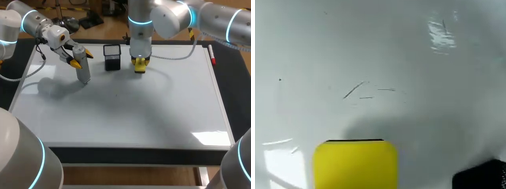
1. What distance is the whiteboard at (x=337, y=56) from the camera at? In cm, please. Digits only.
15.2
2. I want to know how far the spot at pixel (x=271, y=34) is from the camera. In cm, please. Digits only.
14.9
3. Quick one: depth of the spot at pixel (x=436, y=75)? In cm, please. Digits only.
16.0
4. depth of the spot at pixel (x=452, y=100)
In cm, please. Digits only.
15.8
